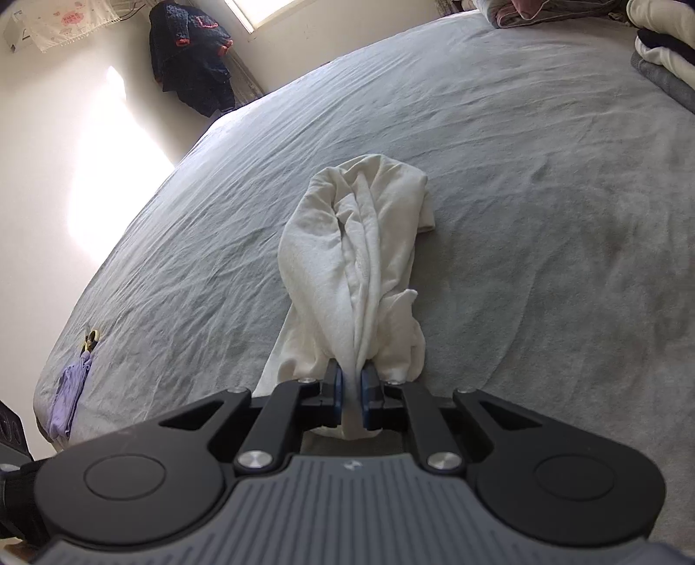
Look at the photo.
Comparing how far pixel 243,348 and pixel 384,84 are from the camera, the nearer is pixel 243,348.
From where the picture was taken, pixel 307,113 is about 27.9 in away.
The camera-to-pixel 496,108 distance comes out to 13.1 in.
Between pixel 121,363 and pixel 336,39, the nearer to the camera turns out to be pixel 121,363.
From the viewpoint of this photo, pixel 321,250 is 7.6 in away.
